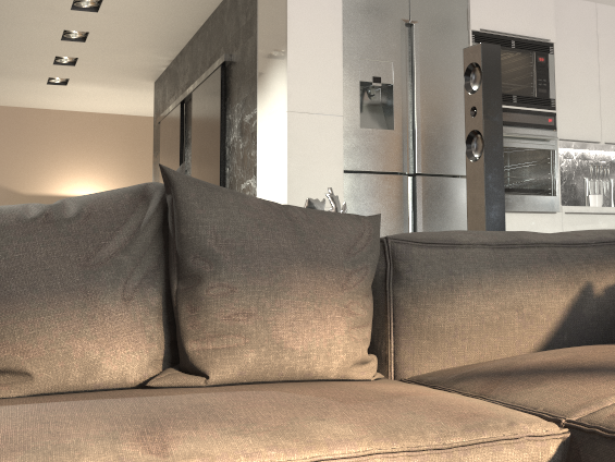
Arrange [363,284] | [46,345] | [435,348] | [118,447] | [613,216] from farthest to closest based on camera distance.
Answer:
[613,216] → [435,348] → [363,284] → [46,345] → [118,447]

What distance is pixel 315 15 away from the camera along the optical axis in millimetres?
5292

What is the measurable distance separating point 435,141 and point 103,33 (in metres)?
3.34

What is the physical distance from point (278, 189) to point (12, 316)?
147 inches

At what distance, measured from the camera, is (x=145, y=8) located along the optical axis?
23.1 feet

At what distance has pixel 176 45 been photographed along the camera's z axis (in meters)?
8.14

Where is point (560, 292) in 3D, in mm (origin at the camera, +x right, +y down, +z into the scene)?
(557, 141, 2093)

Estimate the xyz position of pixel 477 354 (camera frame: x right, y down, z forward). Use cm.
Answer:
(36, 27, 204)

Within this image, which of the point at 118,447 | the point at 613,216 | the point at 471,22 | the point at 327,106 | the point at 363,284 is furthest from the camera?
the point at 613,216

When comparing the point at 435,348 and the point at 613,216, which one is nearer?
the point at 435,348

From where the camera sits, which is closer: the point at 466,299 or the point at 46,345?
the point at 46,345

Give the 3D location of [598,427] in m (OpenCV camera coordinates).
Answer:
(0.39, 0.27, 1.28)

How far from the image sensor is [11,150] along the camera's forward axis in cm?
1117

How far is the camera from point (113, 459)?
47.4 inches

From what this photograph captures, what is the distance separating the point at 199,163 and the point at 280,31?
2077 mm

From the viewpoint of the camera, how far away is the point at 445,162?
5.62 meters

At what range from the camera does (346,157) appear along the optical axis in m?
5.35

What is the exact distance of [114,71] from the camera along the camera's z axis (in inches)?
364

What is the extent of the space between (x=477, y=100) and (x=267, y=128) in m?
2.91

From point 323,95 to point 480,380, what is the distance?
369 cm

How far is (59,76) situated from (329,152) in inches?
196

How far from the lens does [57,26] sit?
762cm

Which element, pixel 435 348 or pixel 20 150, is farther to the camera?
pixel 20 150
